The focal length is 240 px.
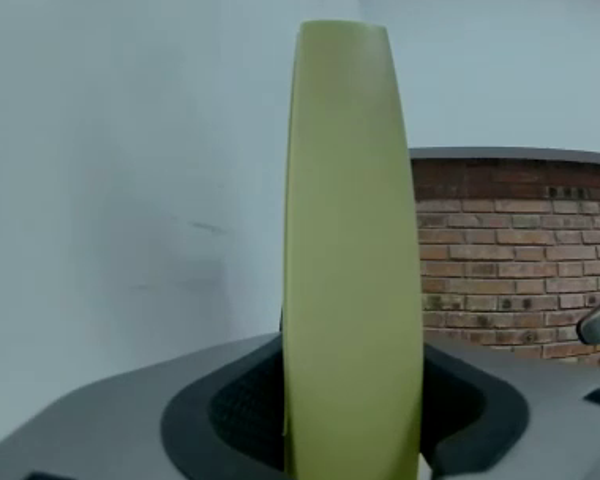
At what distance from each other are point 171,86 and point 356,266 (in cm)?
38.0

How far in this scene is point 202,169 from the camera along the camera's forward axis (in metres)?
0.378

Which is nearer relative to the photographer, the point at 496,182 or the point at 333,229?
the point at 333,229

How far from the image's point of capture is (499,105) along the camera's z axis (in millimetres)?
557

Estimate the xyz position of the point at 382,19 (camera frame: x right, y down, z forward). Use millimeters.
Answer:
(336, -980, 757)

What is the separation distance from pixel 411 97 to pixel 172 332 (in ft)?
3.040

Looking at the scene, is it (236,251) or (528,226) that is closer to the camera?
(236,251)

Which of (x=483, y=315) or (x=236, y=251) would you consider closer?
(x=236, y=251)

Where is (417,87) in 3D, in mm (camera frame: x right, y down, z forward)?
(408, -545, 679)

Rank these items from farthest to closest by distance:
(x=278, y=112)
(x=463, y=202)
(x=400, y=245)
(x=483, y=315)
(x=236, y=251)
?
(x=463, y=202) → (x=483, y=315) → (x=278, y=112) → (x=236, y=251) → (x=400, y=245)

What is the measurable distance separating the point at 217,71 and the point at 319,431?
501 mm

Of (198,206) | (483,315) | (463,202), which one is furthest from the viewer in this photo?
(463,202)

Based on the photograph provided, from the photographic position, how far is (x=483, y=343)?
2.055ft

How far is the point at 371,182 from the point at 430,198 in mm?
807

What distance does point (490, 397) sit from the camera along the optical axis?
0.151 ft

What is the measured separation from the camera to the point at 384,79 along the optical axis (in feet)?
0.305

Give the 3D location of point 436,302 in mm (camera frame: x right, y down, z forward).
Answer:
(449, 220, 710)

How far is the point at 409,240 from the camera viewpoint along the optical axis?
86mm

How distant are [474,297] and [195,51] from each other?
38.31 inches

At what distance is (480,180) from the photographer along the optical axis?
0.684 meters

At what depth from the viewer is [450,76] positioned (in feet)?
2.071

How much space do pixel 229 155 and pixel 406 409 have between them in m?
0.456

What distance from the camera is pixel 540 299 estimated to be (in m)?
0.556
